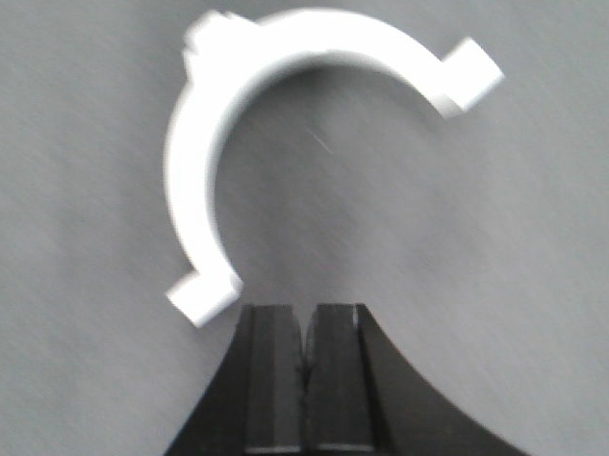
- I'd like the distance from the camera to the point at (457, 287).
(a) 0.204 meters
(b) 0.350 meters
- a
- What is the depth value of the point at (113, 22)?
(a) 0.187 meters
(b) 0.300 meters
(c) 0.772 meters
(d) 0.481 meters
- a
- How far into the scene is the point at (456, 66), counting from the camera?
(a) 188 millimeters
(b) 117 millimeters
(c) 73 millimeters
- a
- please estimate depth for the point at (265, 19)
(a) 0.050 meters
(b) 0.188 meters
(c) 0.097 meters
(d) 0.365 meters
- b
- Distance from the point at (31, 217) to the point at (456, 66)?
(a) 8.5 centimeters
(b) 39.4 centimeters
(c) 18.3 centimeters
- c
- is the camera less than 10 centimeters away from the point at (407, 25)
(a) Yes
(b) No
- b
